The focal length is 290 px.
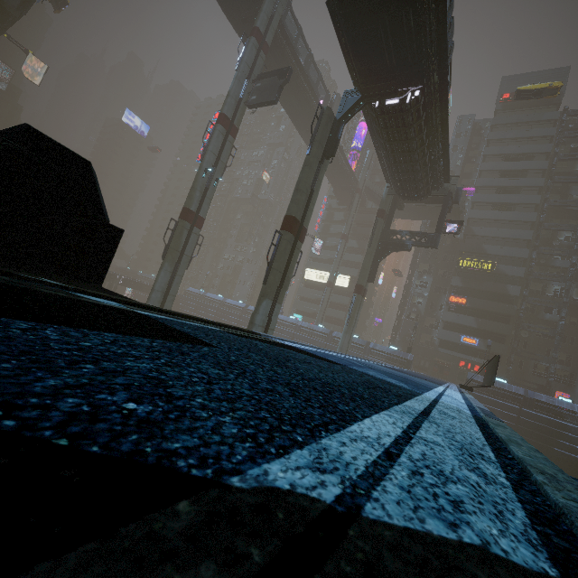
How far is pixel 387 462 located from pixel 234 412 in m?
0.61

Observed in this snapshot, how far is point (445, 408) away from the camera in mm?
3707

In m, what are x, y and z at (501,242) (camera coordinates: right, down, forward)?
(33.69, -7.37, 45.78)

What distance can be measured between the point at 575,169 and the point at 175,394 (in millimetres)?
67118

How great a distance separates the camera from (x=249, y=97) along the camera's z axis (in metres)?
26.0

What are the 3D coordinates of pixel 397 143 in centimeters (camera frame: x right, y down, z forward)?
(808, -1084, 2147)

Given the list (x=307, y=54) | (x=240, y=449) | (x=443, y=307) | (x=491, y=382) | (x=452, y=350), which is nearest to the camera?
(x=240, y=449)

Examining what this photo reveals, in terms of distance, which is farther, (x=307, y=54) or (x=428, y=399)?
(x=307, y=54)

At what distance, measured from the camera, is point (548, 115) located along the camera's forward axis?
4709 cm

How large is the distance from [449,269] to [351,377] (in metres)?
54.7

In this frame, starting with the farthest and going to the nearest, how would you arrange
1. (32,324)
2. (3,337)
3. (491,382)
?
1. (491,382)
2. (32,324)
3. (3,337)

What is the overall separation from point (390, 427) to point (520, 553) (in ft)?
2.90

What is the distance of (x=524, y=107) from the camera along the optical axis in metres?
49.4

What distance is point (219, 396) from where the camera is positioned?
124cm

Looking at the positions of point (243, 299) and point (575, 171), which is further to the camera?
point (243, 299)

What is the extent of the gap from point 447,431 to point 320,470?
1.78 meters

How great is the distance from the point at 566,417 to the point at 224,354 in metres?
43.1

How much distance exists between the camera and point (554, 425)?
3034cm

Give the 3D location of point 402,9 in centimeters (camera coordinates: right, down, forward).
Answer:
(567, -1397, 1445)

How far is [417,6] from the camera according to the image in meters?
14.1

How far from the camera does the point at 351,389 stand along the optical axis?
2689 mm

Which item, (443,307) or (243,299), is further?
(243,299)

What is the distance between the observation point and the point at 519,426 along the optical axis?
31609mm
